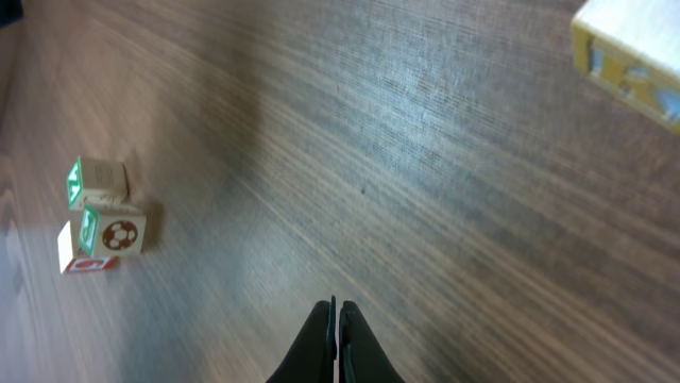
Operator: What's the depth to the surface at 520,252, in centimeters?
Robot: 10.0 cm
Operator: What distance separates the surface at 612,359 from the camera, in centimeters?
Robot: 8.6 cm
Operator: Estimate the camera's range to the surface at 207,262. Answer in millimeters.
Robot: 192 mm
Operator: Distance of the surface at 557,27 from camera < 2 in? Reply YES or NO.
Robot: NO
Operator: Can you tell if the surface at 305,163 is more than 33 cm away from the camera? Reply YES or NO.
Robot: NO
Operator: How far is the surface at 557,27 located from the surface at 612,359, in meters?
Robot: 0.091 m
